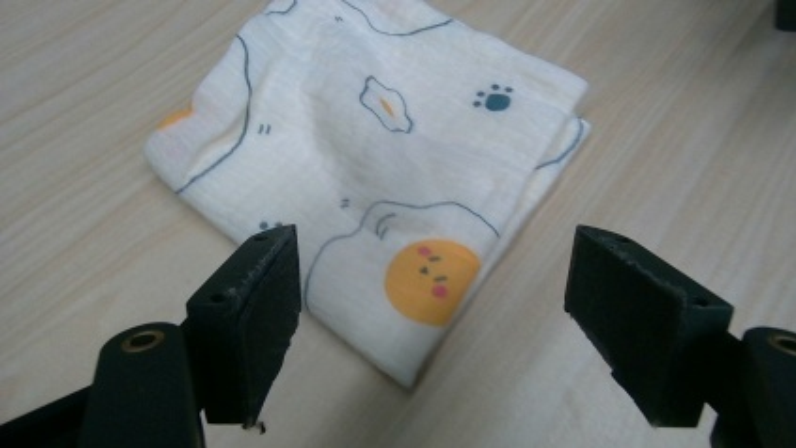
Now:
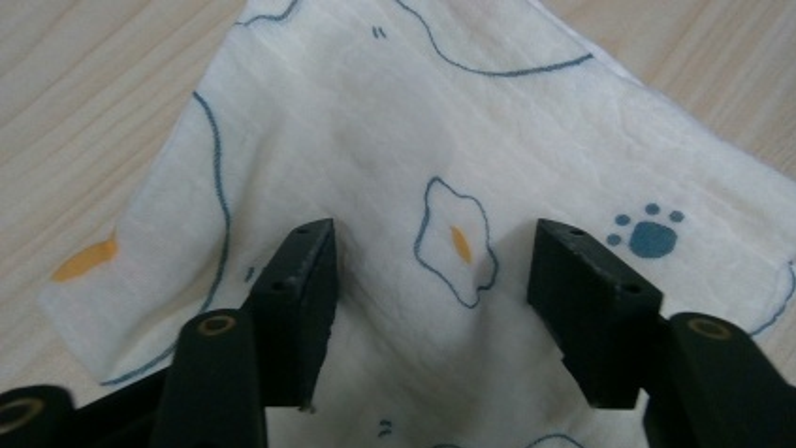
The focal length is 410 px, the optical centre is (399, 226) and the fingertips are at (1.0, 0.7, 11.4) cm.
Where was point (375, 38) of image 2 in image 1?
[337, 21]
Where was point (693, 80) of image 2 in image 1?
[529, 35]
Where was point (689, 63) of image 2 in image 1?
[526, 27]
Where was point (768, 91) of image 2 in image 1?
[572, 38]
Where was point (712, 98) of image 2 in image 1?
[540, 43]
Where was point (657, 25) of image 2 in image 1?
[507, 12]
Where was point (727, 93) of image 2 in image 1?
[548, 40]
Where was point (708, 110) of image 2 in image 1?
[538, 48]
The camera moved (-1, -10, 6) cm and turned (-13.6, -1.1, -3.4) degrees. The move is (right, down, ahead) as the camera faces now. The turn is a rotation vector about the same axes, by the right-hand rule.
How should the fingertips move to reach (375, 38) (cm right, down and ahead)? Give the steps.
Same point in image 1: (337, 21)
Lens distortion: small
Without the rotation = (337, 21) rotated by (13.6, 1.1, 3.4) degrees = (353, -123)
Parallax in y = -123 − 38 = -161 px
Pixels from centre = -123 − 226 = -349 px
Depth = (focal length × move down − pixels from centre × move ahead) ÷ parallax = (410 × (-10) − (-349) × 6) ÷ (-161) = (-4100 − (-2094)) ÷ (-161) = -2006 ÷ (-161) = 12.5 cm
Right of the camera = (x − centre x) × depth ÷ focal length = (375 − 399) × 12.5 ÷ 410 = -0.7 cm
Down from the camera = (y − centre y) × depth ÷ focal length = (38 − 226) × 12.5 ÷ 410 = -5.7 cm
From the fingertips = (right, down, depth) − fingertips = (-0.7, -5.7, 12.5) − (1.0, 0.7, 11.4) = (-1.7, -6.4, 1.1) cm
If I closed now, would that point be between the fingertips? no
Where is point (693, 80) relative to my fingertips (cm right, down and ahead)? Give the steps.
Same point in image 1: (529, 35)
Lens distortion: small
Without the rotation = (529, 35) rotated by (13.6, 1.1, 3.4) degrees = (575, -93)
Parallax in y = -93 − 80 = -173 px
Pixels from centre = -93 − 226 = -319 px
Depth = (focal length × move down − pixels from centre × move ahead) ÷ parallax = (410 × (-10) − (-319) × 6) ÷ (-173) = (-4100 − (-1914)) ÷ (-173) = -2186 ÷ (-173) = 12.6 cm
Right of the camera = (x − centre x) × depth ÷ focal length = (693 − 399) × 12.6 ÷ 410 = 9.0 cm
Down from the camera = (y − centre y) × depth ÷ focal length = (80 − 226) × 12.6 ÷ 410 = -4.5 cm
From the fingertips = (right, down, depth) − fingertips = (9.0, -4.5, 12.6) − (1.0, 0.7, 11.4) = (8.0, -5.2, 1.2) cm
If I closed now, would that point be between the fingertips? no
